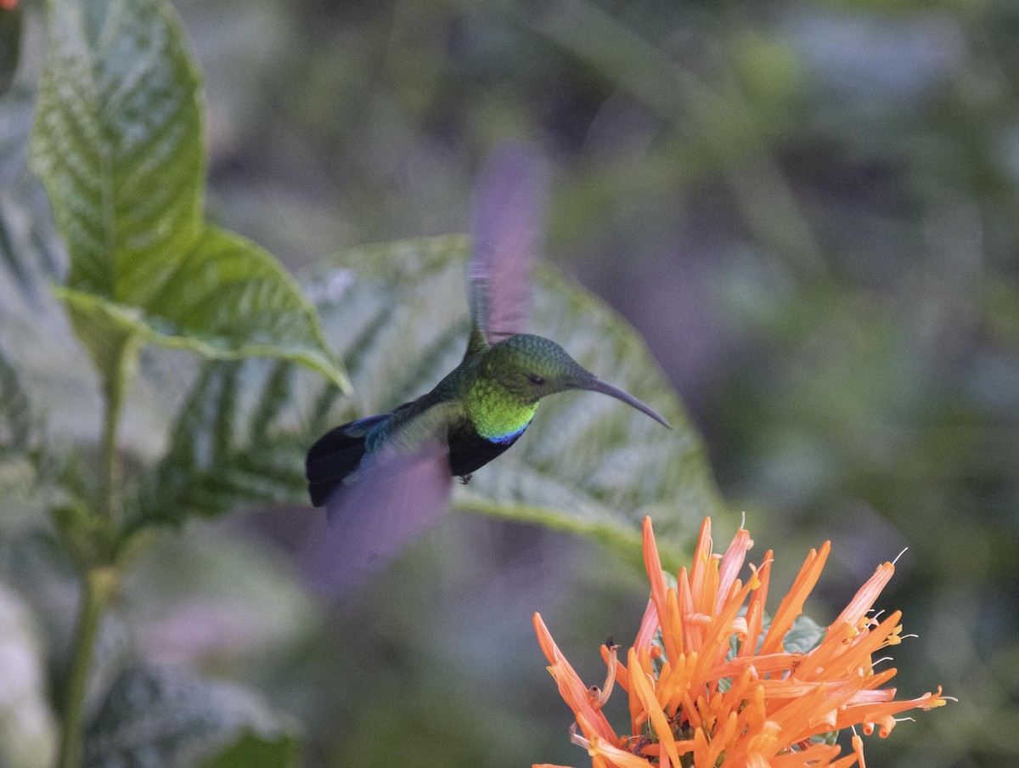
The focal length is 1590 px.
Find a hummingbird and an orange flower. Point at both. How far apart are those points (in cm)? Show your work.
Hummingbird: pixel (464, 402), depth: about 36.4 cm
Orange flower: pixel (735, 670), depth: about 35.9 cm
Offset across the image: about 8.6 cm
Depth offset = 36.4 - 35.9 = 0.5 cm
Total distance = sqrt(offset across the image^2 + depth offset^2) = sqrt(8.6^2 + 0.5^2) = 8.6 cm
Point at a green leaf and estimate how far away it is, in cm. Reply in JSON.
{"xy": [403, 363], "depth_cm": 48.6}
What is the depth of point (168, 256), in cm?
43.8
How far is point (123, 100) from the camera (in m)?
0.428
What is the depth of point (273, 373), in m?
0.478
